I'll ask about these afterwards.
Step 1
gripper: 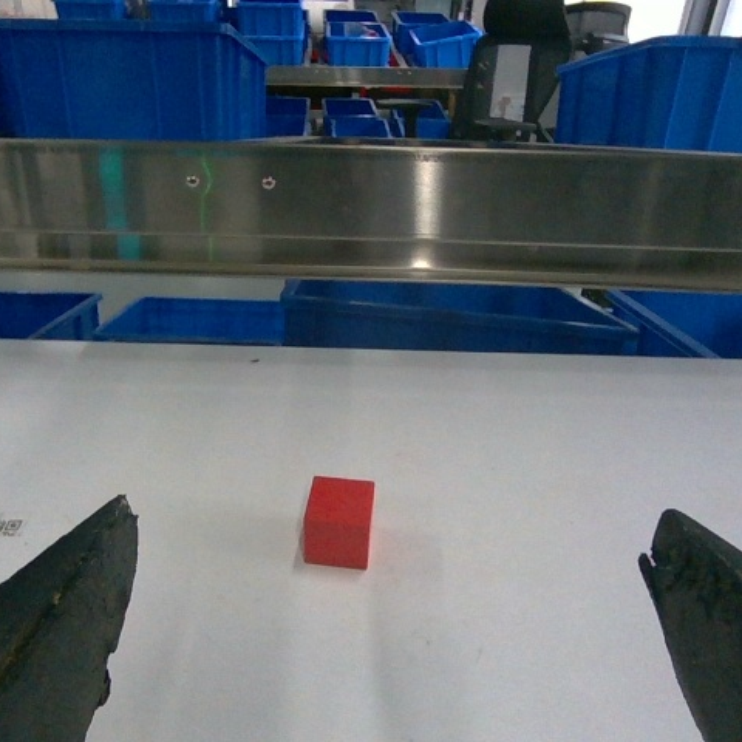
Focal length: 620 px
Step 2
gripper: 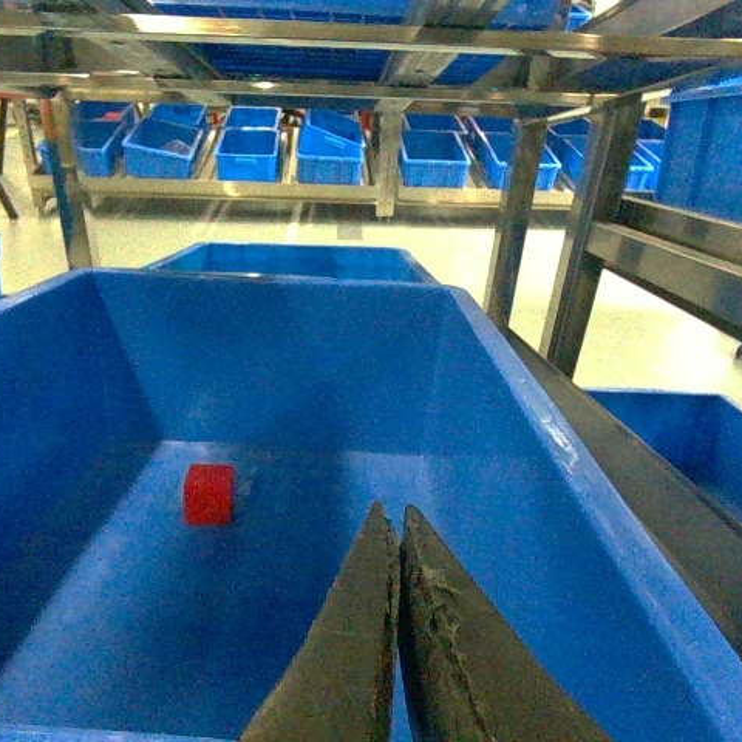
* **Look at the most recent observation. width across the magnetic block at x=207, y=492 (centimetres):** 3.9
